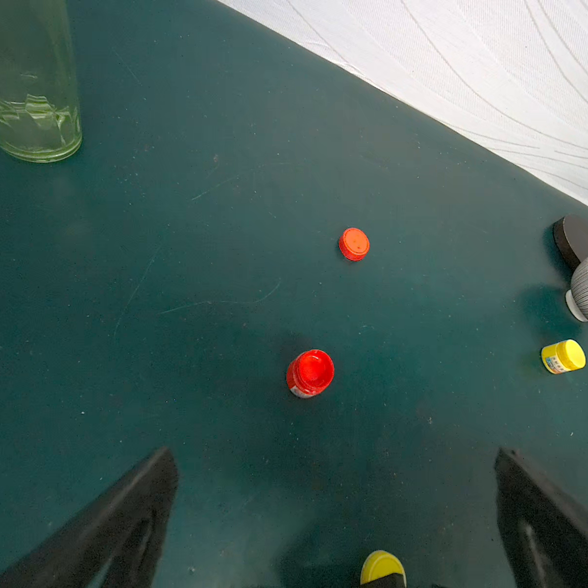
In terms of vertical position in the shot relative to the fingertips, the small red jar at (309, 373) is further up.
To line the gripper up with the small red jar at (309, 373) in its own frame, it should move 2 cm left and 9 cm down.
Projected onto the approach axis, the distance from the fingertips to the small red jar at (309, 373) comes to 14 cm.
